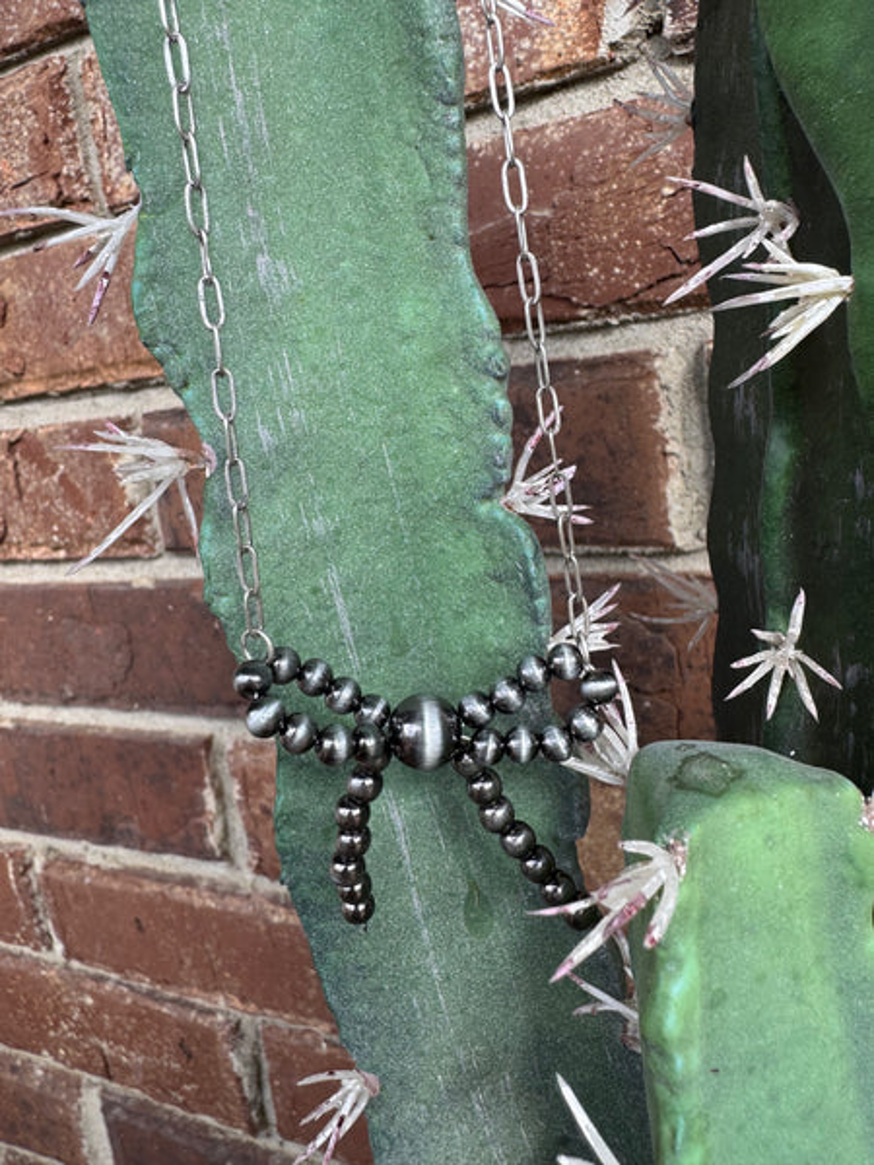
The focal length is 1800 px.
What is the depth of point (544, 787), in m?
0.561
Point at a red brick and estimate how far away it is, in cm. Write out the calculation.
Position in the image: (164, 927)
Endpoints: (43, 884), (319, 985)
Size in pixels = sqrt((319 - 43)**2 + (985 - 884)**2) = 294 px
Physical size ~ 14.0 cm
Distance = focal length * physical size / size in pixels = 1800 * 14.0 / 294 = 85.7 cm
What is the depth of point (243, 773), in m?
0.821
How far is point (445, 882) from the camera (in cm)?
55.8
